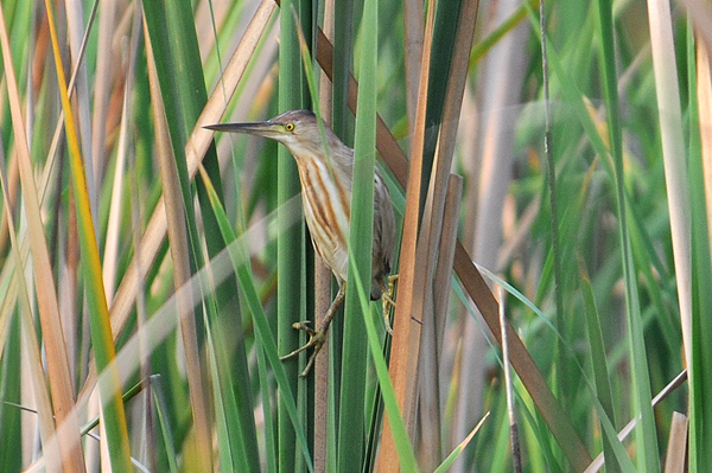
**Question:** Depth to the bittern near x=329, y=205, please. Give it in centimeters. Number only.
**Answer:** 104.6

